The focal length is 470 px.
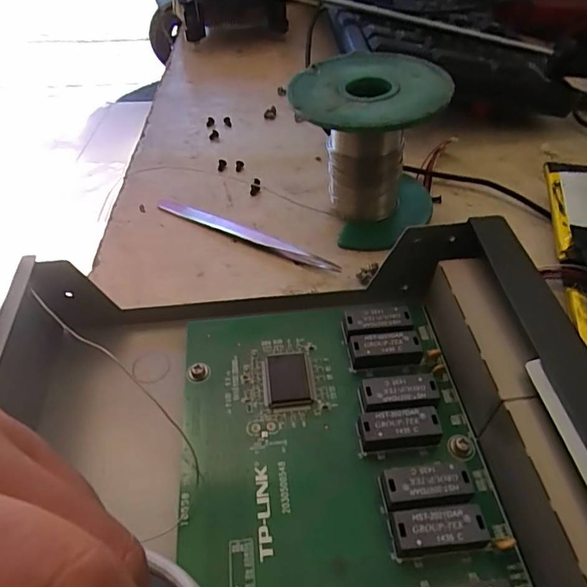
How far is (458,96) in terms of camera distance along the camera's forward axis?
0.930 ft

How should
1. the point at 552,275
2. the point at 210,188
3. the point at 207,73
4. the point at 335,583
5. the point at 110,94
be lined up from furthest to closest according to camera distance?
1. the point at 110,94
2. the point at 207,73
3. the point at 210,188
4. the point at 552,275
5. the point at 335,583

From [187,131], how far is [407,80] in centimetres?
15.4

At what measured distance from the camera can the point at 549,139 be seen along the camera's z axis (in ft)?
0.95

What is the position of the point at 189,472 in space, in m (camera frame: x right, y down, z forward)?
(-0.033, 0.056, 0.149)

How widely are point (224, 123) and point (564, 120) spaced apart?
0.22m

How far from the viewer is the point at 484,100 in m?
0.29

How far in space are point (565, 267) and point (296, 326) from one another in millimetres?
122

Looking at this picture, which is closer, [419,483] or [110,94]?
[419,483]

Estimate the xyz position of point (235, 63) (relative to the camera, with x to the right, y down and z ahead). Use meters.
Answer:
(-0.046, -0.181, 0.373)

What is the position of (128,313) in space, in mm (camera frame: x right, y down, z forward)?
(-67, 8, 193)

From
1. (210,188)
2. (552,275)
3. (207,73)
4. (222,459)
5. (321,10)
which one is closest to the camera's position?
(222,459)

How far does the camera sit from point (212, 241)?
235 millimetres

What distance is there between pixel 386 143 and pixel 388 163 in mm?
11

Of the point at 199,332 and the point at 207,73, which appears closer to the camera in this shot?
the point at 199,332

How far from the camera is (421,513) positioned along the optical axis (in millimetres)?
133

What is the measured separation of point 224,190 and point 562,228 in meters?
0.17

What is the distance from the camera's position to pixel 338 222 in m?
0.24

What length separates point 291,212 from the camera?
248 millimetres

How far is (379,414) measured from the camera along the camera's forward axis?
0.502 feet

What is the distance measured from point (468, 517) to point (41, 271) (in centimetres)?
16.2

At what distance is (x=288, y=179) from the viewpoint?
0.27 metres

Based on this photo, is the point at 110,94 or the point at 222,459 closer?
the point at 222,459
